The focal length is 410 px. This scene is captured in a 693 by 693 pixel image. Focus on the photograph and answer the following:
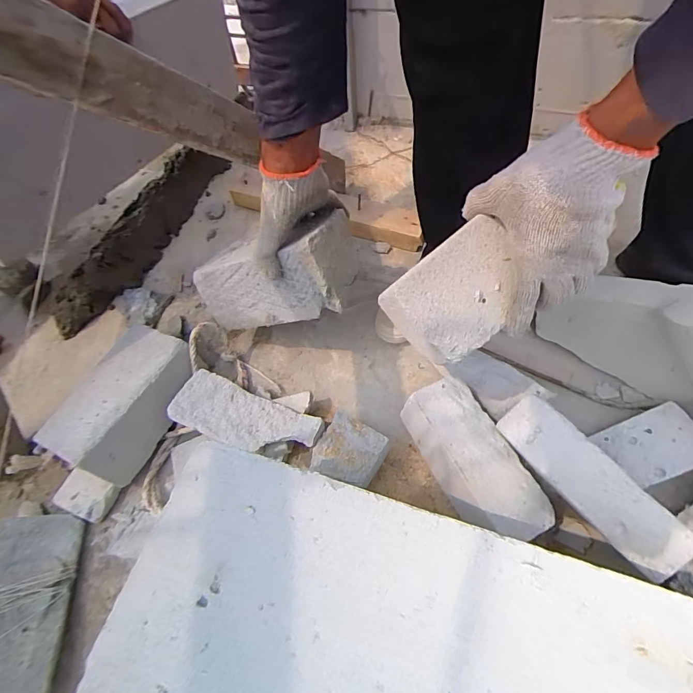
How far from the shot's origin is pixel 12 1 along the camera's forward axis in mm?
271

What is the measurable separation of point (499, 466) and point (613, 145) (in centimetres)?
33.3

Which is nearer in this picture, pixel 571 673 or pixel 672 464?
pixel 571 673

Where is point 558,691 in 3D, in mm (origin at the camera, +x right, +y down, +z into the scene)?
(133, 216, 258)

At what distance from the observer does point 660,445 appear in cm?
48.5

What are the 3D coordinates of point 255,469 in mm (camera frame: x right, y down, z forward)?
(-77, 104, 350)

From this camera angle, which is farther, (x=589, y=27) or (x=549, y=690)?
(x=589, y=27)

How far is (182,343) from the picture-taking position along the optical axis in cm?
58.1

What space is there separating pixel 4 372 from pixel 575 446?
2.899ft

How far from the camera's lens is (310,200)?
1.548ft

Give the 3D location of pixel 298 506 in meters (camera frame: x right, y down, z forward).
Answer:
(-0.039, 0.127, 0.330)

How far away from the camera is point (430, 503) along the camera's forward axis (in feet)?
1.73

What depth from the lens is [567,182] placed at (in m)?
0.31

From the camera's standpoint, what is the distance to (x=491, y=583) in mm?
290

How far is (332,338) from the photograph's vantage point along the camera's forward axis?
665 millimetres

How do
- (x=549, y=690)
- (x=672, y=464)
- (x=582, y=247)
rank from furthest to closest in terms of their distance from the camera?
1. (x=672, y=464)
2. (x=582, y=247)
3. (x=549, y=690)

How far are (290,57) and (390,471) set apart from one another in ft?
1.55

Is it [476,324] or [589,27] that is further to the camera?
[589,27]

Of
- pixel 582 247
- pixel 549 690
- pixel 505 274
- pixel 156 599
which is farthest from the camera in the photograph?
pixel 505 274

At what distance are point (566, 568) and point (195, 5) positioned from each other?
97.3cm

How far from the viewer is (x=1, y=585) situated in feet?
1.61

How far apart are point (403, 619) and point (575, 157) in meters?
0.35

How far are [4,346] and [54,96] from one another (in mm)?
652
